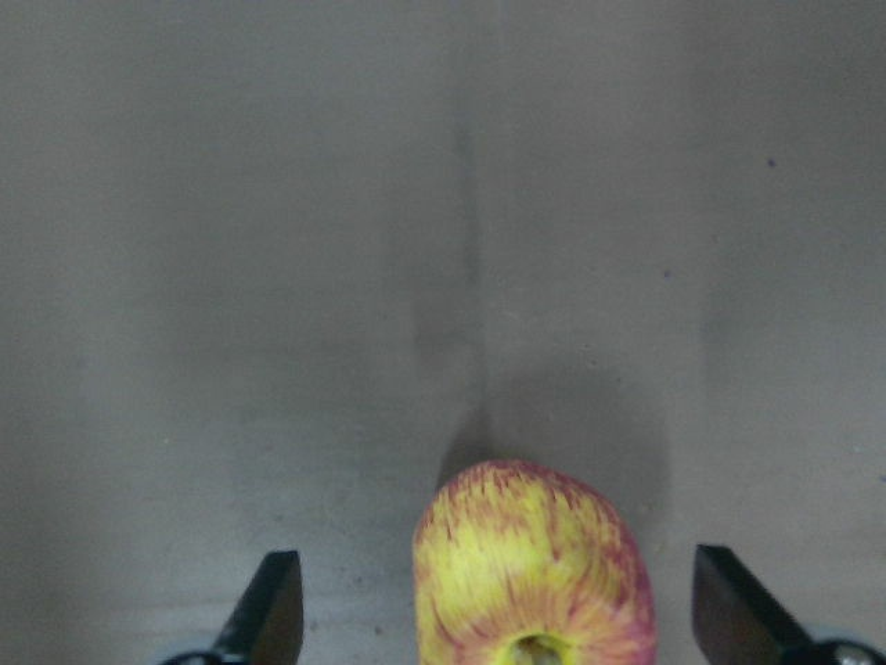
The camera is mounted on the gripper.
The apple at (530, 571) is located 1.4 cm from the end effector's fingertips.
